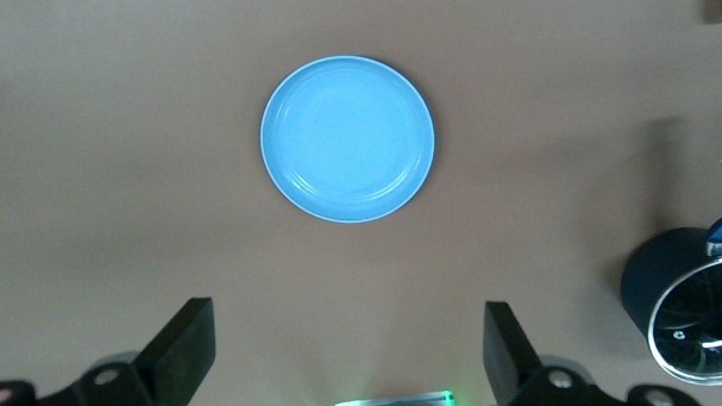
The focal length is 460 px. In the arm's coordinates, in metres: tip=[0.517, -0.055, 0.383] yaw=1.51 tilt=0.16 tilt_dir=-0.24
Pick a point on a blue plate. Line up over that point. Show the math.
Blue plate: pixel (347, 127)
Where the gripper would land: (380, 107)
Gap right in the image ≈ -0.039 m
Gap up in the image ≈ -0.024 m
Image right, in the arm's axes = (cos(yaw), sin(yaw)) = (cos(1.51), sin(1.51)) = (0.061, 0.998)
Image up, in the arm's axes = (-sin(yaw), cos(yaw)) = (-0.998, 0.061)
Move = gap right · image right + gap up · image up = -0.039 · (0.061, 0.998) + (-0.024) · (-0.998, 0.061) = (0.022, -0.040) m
Goal = tip + move = (0.517, -0.055) + (0.022, -0.040) = (0.539, -0.095) m
Length of the move = √(0.022² + (-0.040)²) = 0.046 m
Lined up already (within 0.02 m)? 0.046 ≥ 0.02, so no
